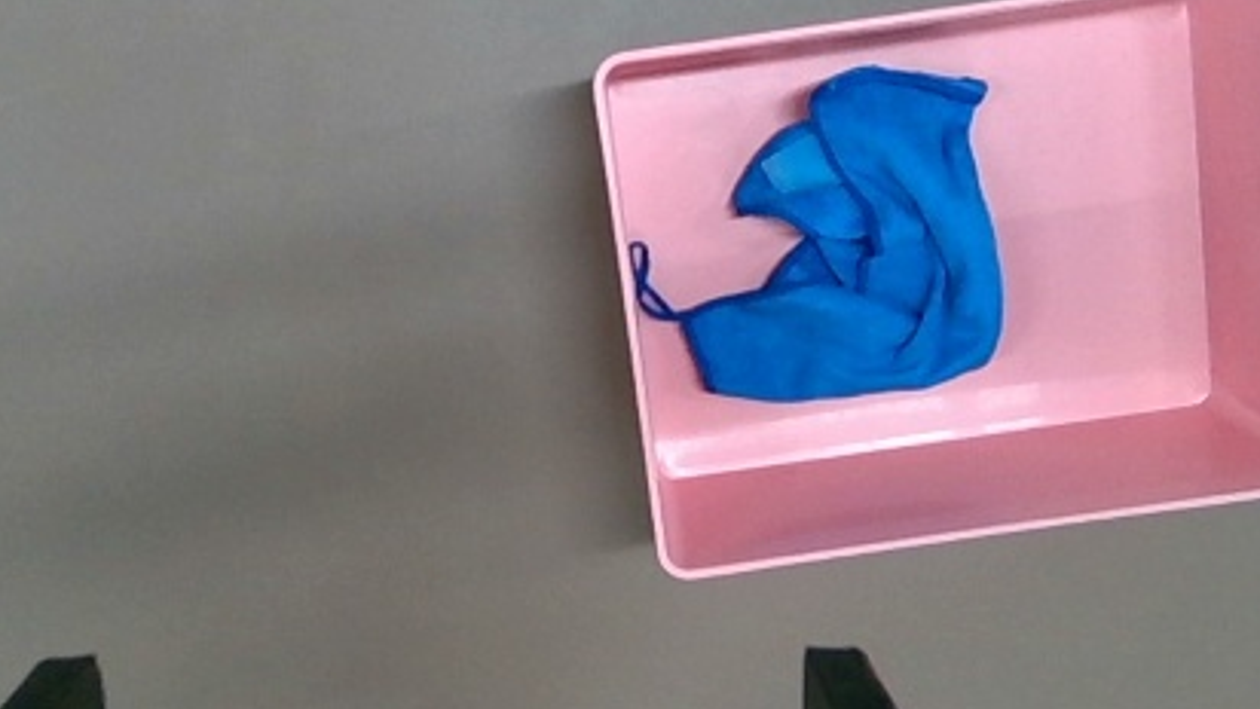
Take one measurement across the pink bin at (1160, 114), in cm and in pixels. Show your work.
True size ≈ 26.1 cm
Edge pixels: (961, 8), (1034, 528)
Apparent size = √((1034 - 961)² + (528 - 8)²) = 525 px
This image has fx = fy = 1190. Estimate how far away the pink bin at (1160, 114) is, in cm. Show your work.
Depth = focal length × true size / apparent size = 1190 × 26.1 / 525 = 59.2 cm
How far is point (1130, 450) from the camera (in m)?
0.606
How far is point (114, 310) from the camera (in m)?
0.631
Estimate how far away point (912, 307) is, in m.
0.610
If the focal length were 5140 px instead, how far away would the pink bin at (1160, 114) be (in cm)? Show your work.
Depth = focal length × true size / apparent size = 5140 × 26.1 / 525 = 255.5 cm
